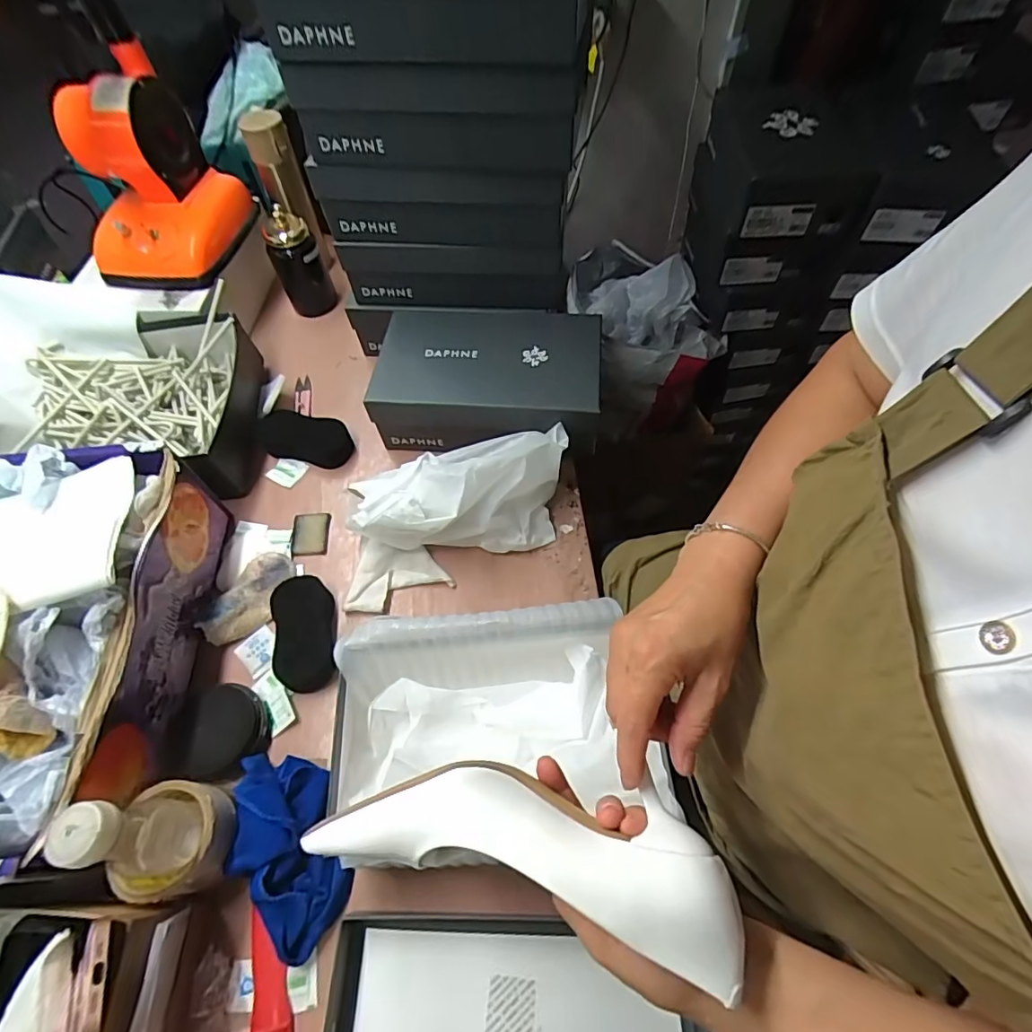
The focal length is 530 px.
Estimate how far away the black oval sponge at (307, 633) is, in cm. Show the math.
Opposite edges: (304, 574), (308, 694)
Real size across the view ≈ 13.7 cm
Size in pixels = √((308 − 304)² + (694 − 574)²) = 120 px
Depth = focal length × real size / size in pixels = 530 × 13.7 / 120 = 60.5 cm
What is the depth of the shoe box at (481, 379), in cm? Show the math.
Opposite edges: (368, 384), (600, 387)
Real size across the view ≈ 32.2 cm
Size in pixels = √((600 − 368)² + (387 − 384)²) = 232 px
Depth = focal length × real size / size in pixels = 530 × 32.2 / 232 = 73.6 cm
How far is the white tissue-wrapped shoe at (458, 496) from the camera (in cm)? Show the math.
Opposite edges: (350, 526), (558, 479)
Real size across the view ≈ 26.2 cm
Size in pixels = √((558 − 350)² + (526 − 479)²) = 213 px
Depth = focal length × real size / size in pixels = 530 × 26.2 / 213 = 65.2 cm
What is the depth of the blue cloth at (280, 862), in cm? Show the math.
Opposite edges: (259, 754), (308, 960)
Real size across the view ≈ 19.7 cm
Size in pixels = √((308 − 259)² + (960 − 754)²) = 212 px
Depth = focal length × real size / size in pixels = 530 × 19.7 / 212 = 49.2 cm
